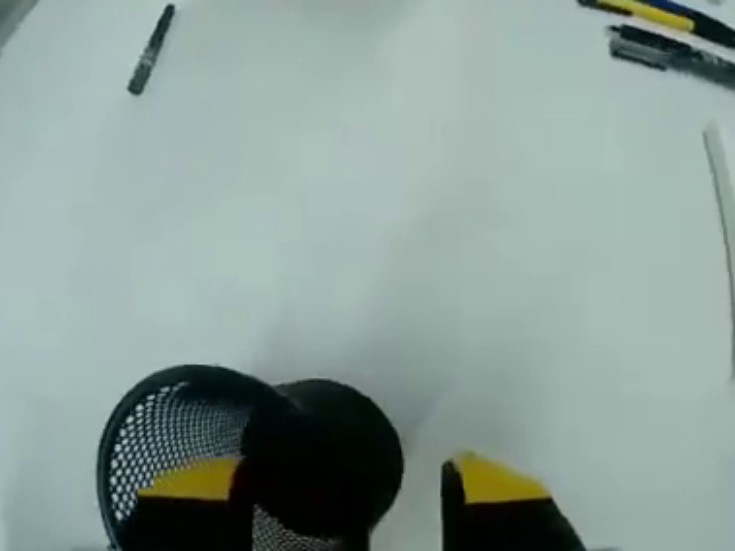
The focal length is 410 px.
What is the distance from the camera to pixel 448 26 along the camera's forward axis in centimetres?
22.0

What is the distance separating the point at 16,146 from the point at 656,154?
0.57m

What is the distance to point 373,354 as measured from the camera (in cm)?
18.9

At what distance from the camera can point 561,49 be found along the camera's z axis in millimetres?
201

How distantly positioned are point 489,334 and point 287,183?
13.2 cm

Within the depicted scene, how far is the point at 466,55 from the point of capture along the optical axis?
213 mm

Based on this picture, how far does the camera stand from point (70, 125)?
288 millimetres

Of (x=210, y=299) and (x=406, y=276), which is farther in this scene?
(x=210, y=299)

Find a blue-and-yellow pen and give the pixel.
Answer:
(660, 8)

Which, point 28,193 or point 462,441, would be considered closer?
point 462,441

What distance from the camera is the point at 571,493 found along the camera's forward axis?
15.5cm

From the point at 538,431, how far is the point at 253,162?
8.21 inches

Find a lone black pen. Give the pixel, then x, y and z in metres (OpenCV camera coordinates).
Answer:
[150, 49], at (-0.180, -0.190, 0.269)

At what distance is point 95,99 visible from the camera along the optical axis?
0.28 metres

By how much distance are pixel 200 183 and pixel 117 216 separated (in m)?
0.07

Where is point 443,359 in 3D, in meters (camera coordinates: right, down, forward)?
(0.035, 0.038, 0.182)

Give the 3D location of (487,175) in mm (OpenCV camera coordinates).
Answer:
(61, -50, 195)

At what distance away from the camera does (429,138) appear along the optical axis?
0.675ft

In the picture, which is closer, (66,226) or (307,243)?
(307,243)

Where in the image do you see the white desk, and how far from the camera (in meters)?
(415, 241), 0.196 meters

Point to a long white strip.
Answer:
[730,241]
